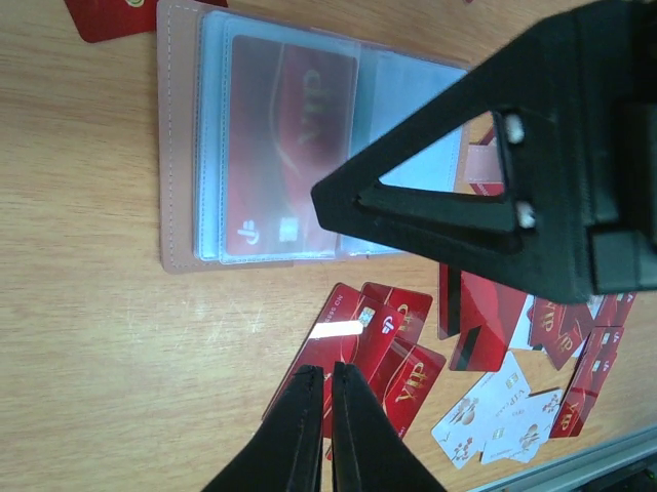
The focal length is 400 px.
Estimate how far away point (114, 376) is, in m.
0.171
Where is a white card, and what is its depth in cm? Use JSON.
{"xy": [459, 433], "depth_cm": 29.5}
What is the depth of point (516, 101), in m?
0.089
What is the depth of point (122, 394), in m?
0.175
